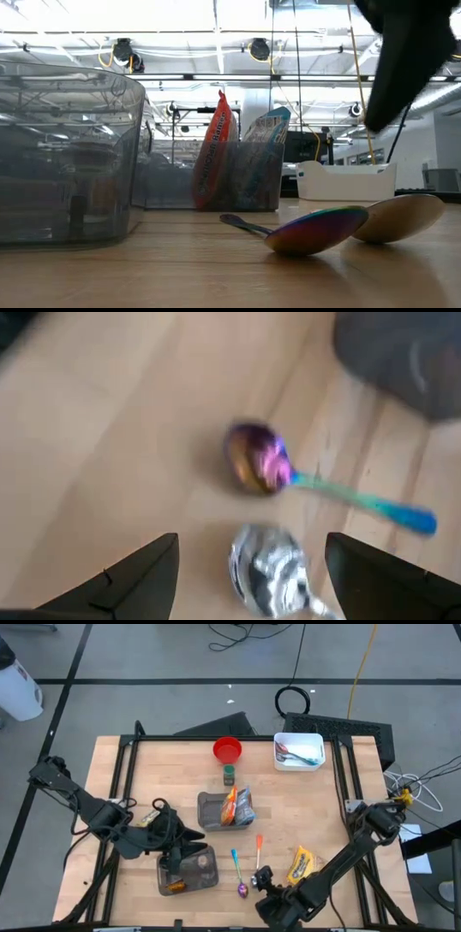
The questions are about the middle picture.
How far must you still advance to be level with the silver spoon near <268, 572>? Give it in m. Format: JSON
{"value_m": 0.025}
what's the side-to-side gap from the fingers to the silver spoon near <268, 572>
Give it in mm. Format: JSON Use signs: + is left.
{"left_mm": -11}
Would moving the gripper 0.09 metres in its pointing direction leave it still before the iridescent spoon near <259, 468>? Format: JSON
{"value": false}
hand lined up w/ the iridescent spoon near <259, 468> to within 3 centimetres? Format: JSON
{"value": true}
